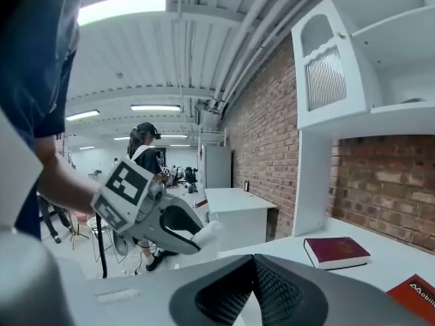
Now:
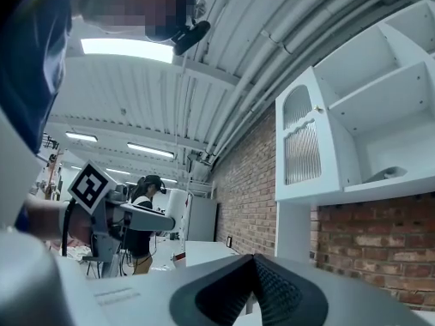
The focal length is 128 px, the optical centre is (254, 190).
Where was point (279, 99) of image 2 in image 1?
[295, 29]
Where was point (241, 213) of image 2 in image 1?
[257, 156]
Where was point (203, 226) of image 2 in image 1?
[220, 174]
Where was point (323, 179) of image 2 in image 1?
[348, 102]
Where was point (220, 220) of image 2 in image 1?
[235, 167]
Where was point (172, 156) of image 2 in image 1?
[179, 109]
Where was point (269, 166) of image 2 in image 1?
[286, 103]
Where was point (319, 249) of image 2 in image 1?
[339, 184]
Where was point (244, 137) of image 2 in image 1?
[255, 77]
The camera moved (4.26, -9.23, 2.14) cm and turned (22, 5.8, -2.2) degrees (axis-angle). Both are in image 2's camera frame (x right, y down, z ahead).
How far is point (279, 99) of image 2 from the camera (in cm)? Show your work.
In image 1: (295, 29)
Lens distortion: too large to triangulate
Depth by eye ≈ 67.0 cm
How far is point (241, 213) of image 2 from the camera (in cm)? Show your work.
In image 1: (257, 156)
Lens distortion: small
Corrected for the turn = (257, 156) rotated by (-22, -5.8, 2.2) degrees = (244, 206)
Parallax in y = 206 - 213 = -7 px, too small to triangulate
Depth by eye ≈ 158.7 cm
